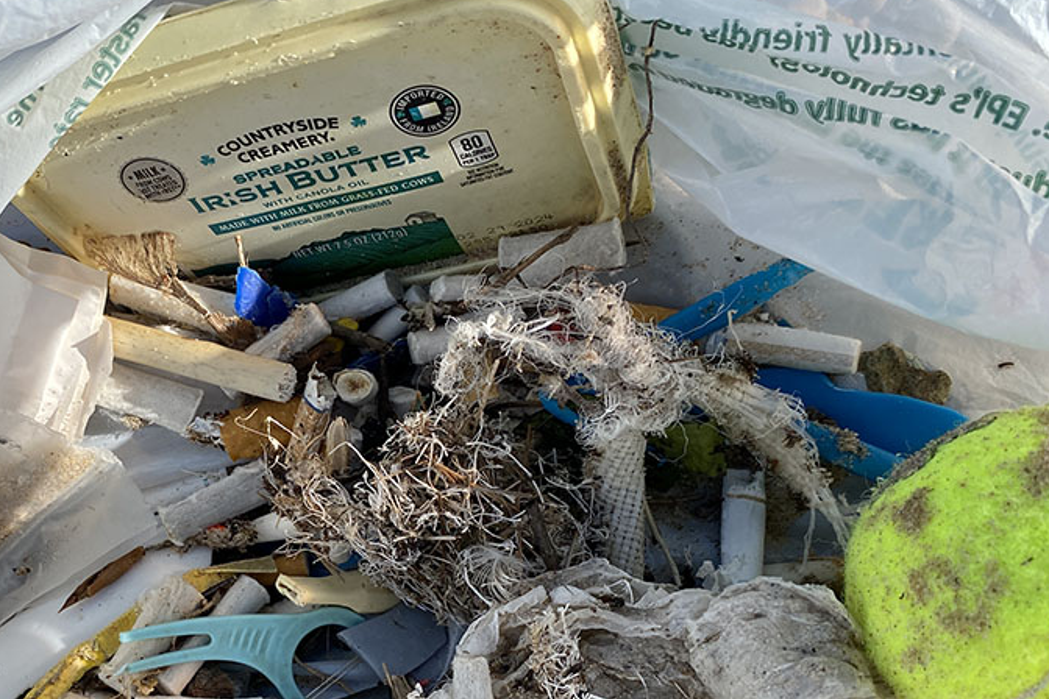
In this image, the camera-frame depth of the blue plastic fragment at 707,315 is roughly 11.1 inches.
